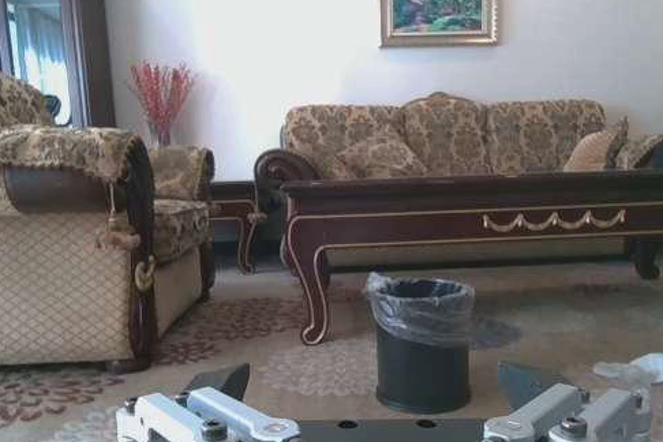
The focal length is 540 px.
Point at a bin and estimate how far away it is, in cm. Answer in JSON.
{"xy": [423, 343], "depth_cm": 116.5}
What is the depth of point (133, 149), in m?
1.338
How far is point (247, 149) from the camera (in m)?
3.658
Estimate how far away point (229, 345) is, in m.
1.722
